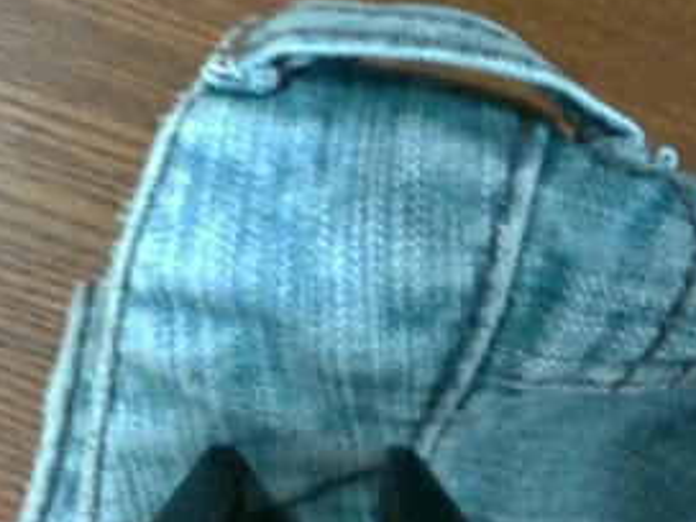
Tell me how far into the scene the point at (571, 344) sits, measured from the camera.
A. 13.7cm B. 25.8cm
A
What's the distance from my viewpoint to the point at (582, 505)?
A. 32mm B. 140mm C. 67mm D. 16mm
B
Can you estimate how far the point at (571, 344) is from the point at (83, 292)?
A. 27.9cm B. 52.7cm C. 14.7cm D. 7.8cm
D
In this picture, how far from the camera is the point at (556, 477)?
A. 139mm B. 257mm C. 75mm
A
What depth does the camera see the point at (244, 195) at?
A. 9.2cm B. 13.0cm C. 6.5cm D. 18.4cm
B
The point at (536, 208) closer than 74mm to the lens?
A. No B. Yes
A
